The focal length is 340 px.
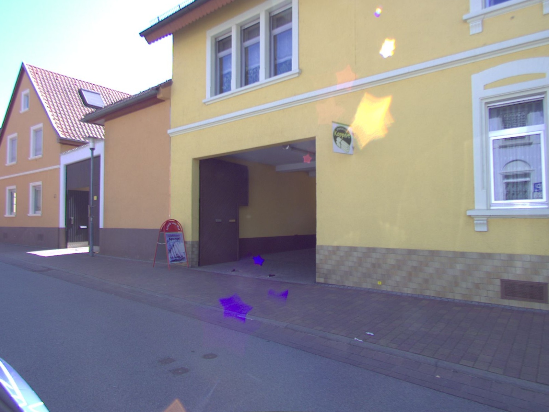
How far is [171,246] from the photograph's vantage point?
9.99 metres

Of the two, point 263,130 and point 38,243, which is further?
point 38,243

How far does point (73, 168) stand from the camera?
635 inches

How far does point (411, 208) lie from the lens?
21.3ft

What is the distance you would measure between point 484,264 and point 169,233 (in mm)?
7900

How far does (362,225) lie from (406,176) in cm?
131

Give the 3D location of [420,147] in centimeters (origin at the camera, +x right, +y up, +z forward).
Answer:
(273, 107, 637)

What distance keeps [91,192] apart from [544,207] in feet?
51.0

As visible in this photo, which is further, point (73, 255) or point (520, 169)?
point (73, 255)

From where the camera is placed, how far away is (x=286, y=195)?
1493 cm

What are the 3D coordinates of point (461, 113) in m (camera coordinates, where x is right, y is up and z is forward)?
(3.30, 1.58, 5.99)

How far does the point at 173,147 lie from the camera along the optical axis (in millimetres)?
11018

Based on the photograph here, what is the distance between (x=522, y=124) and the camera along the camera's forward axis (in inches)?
222

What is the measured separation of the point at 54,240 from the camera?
1724 centimetres

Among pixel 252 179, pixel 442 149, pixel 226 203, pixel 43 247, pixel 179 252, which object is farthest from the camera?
pixel 43 247

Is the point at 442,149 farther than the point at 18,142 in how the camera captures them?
No

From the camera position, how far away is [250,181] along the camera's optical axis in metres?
13.3

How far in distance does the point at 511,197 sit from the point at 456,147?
1.20m

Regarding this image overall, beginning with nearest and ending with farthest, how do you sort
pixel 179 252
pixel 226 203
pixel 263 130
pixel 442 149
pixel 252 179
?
1. pixel 442 149
2. pixel 263 130
3. pixel 179 252
4. pixel 226 203
5. pixel 252 179

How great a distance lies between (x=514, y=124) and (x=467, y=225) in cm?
181

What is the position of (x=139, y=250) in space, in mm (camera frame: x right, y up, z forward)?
(-4674, -1487, 11925)

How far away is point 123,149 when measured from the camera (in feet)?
42.4

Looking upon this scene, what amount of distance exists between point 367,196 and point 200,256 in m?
5.89
